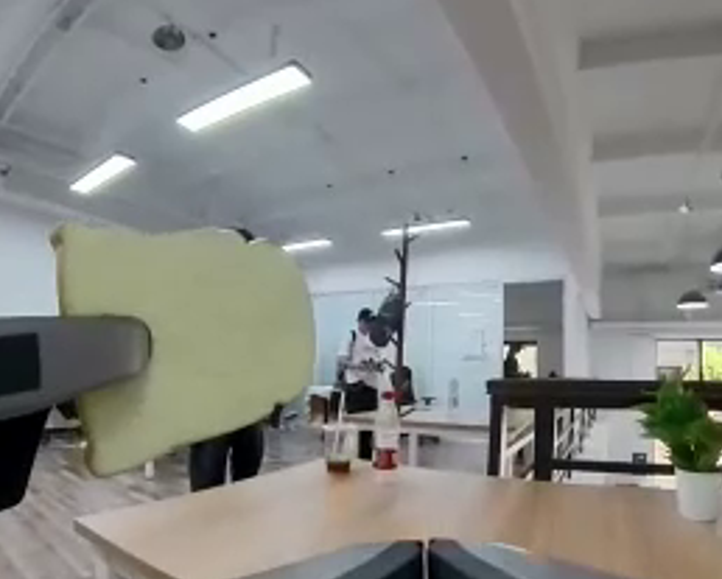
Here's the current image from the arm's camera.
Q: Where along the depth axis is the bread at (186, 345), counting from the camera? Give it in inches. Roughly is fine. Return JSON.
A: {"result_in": 8}
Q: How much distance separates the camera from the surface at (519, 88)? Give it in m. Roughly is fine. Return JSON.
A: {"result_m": 1.56}
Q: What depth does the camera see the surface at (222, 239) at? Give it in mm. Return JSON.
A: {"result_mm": 221}
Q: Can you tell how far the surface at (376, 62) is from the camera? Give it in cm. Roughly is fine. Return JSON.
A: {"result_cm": 368}
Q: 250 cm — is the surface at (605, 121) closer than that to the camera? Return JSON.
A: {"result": false}
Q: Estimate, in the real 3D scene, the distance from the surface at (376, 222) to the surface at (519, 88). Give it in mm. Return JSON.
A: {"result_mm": 5777}
